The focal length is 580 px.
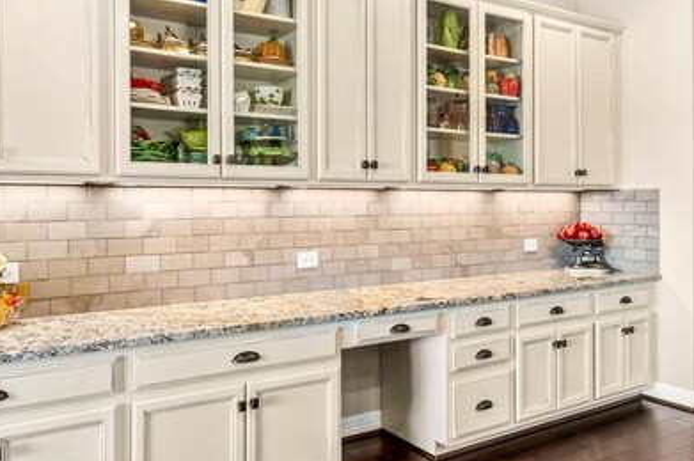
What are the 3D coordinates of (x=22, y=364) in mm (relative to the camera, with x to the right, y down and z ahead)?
(-1103, 453, 1896)

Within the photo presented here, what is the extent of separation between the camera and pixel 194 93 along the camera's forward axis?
256 centimetres

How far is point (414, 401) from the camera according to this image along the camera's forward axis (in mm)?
3200

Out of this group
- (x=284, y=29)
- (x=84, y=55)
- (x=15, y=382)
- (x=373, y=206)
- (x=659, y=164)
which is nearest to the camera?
(x=15, y=382)

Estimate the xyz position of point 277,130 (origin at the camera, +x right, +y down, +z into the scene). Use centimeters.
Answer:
(-35, -49, 282)

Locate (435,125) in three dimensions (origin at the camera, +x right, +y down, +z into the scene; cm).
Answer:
(51, -62, 339)

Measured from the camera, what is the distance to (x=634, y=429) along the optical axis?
3617 mm

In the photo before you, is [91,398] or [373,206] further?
[373,206]

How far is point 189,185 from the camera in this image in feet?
8.36

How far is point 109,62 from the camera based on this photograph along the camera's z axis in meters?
2.30

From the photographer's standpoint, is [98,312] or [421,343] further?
[421,343]

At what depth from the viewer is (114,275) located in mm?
2593

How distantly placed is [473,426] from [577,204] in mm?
2166

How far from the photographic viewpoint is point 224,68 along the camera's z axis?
8.49 ft

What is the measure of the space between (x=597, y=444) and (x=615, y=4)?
3053 mm

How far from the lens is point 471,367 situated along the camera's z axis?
3.12 m

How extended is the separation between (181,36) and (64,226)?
1.03m

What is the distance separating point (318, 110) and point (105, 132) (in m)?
1.03

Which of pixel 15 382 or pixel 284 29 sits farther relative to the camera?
pixel 284 29

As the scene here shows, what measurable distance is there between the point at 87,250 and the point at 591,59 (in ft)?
11.4

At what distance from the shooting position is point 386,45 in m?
3.10

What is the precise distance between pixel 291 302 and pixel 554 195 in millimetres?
2415

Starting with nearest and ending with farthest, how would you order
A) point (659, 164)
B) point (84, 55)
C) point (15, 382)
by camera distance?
1. point (15, 382)
2. point (84, 55)
3. point (659, 164)
